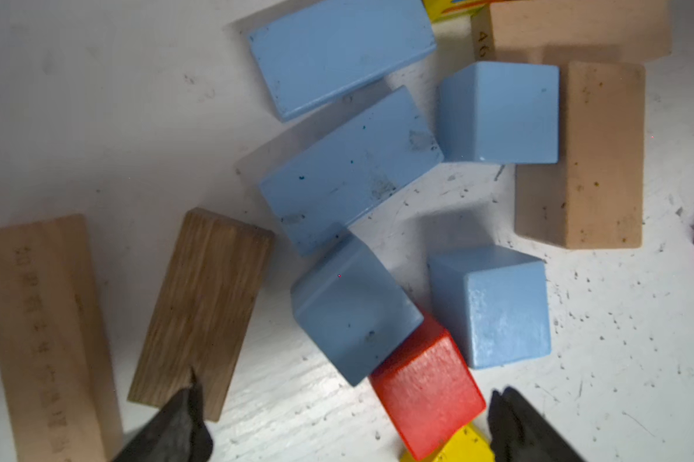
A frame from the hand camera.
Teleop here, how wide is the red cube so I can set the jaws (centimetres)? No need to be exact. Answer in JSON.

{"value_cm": 3}

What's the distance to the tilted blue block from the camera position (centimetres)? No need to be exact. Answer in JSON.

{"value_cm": 12}

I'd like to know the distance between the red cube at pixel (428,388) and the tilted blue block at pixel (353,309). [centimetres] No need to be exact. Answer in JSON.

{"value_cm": 3}

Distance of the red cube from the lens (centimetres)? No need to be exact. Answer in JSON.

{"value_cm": 12}

